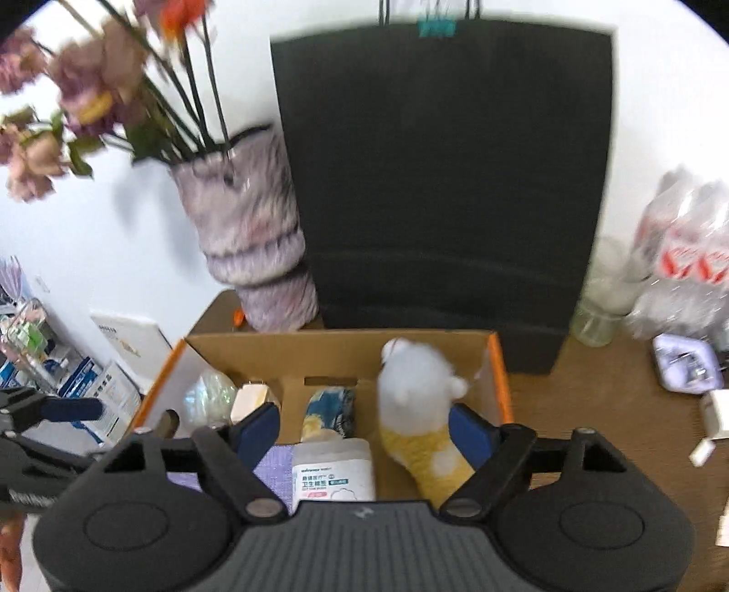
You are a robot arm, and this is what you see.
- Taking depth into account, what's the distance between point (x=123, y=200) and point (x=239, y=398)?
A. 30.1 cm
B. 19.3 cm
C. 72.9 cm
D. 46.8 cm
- D
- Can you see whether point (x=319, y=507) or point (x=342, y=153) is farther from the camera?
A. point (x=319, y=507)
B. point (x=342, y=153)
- B
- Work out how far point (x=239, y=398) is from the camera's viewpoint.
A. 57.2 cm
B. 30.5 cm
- B
